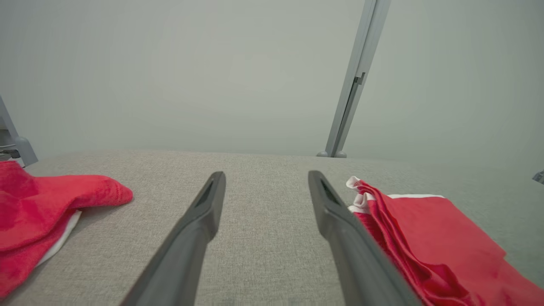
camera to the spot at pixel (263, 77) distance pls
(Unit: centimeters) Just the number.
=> 58
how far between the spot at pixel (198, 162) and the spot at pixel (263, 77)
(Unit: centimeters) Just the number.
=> 35
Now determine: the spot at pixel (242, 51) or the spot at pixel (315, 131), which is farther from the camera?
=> spot at pixel (315, 131)
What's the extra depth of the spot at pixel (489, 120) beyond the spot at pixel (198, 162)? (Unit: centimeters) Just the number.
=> 38
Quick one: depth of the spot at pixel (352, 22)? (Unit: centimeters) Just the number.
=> 53
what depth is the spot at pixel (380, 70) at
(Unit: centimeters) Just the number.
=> 61
